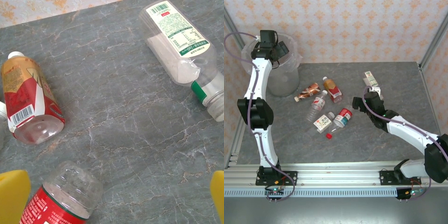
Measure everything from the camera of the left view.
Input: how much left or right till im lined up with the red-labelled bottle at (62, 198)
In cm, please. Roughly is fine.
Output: That's 6 cm to the left.
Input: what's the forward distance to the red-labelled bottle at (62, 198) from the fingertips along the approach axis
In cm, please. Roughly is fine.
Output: Approximately 6 cm.
